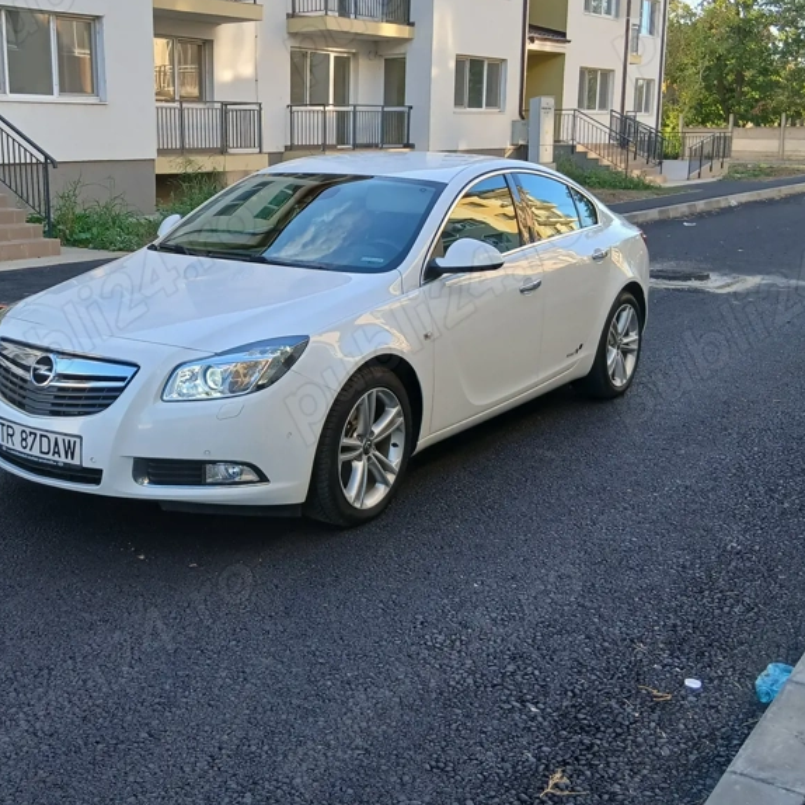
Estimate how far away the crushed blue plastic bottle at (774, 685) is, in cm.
296.2
